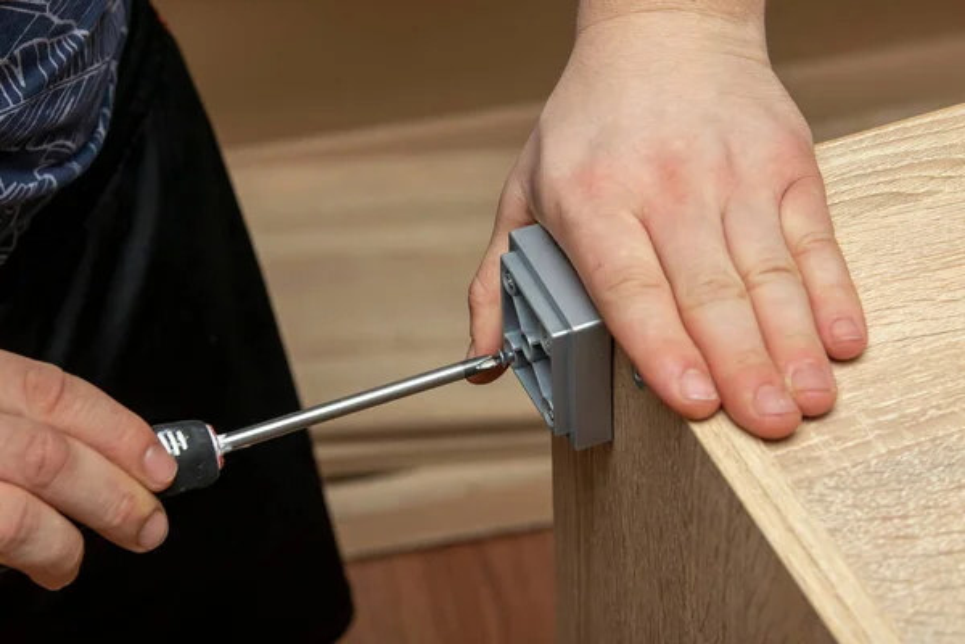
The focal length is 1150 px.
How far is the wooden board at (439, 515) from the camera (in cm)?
107.1
